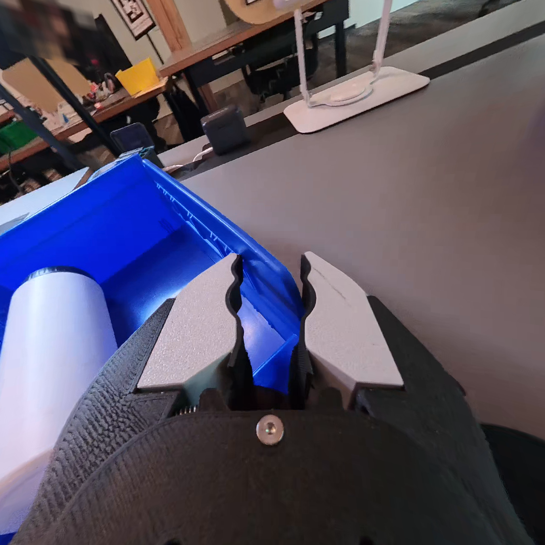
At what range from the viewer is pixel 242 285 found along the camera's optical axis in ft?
0.618

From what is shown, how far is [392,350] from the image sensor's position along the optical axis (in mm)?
71

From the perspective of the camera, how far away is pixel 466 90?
331mm

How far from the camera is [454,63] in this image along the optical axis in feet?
1.292

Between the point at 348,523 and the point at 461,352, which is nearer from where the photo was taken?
the point at 348,523

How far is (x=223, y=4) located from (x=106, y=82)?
4.472m

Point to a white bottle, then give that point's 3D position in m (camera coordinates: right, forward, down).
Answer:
(56, 339), at (-0.156, 0.165, 0.048)

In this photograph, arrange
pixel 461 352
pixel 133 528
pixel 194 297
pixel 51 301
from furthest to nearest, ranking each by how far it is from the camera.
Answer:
pixel 51 301 → pixel 461 352 → pixel 194 297 → pixel 133 528

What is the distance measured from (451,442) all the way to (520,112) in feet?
1.323

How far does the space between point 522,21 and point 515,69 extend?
212mm

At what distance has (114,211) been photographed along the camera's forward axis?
27.3cm

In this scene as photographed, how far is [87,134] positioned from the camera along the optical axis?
152.1cm

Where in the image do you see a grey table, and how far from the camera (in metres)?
[413,236], 0.212 metres

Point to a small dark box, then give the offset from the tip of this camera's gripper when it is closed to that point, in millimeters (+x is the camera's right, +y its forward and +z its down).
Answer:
[225, 129], offset (-85, 277, -253)

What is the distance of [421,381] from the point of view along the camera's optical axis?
0.205ft

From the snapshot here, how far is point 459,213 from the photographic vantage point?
0.211 m

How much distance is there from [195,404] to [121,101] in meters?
1.837

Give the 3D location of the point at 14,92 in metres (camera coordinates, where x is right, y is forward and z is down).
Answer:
(-2.491, 2.206, -1.738)

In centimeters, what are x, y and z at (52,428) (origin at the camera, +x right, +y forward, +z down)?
(-11.9, 12.3, 8.4)

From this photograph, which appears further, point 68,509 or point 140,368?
point 140,368

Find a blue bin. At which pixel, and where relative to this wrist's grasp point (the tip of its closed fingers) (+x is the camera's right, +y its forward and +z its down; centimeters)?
[123, 212], offset (-18.1, 13.6, -6.4)
